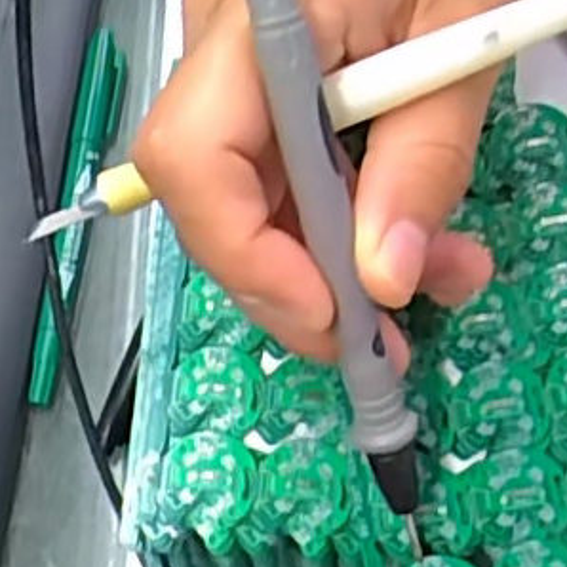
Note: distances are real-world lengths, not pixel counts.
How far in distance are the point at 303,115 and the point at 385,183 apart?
2.2 centimetres

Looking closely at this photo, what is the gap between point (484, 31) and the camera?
0.200 metres

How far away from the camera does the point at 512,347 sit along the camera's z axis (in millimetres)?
253

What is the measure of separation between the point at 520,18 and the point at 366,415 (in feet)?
0.268

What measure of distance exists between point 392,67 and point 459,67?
12mm

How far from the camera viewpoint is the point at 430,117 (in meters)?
0.204

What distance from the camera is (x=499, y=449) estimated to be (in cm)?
24.6

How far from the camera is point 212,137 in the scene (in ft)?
0.613

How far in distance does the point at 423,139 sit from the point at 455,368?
2.75 inches

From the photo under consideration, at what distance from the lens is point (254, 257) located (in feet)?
0.631

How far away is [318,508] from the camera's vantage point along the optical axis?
245 millimetres

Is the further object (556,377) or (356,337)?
(556,377)

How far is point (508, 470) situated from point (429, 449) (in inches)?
0.72

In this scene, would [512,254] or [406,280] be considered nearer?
[406,280]

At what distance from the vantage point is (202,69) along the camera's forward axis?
0.622 feet

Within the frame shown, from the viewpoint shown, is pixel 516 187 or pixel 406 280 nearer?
pixel 406 280

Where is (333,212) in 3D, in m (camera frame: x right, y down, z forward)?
(0.009, -0.013, 0.199)

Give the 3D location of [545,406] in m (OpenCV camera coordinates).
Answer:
(0.060, 0.028, 0.248)

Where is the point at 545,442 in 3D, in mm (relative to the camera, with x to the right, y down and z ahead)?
(59, 36, 246)

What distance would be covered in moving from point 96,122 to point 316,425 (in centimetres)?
17.6

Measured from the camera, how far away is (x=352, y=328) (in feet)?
0.688
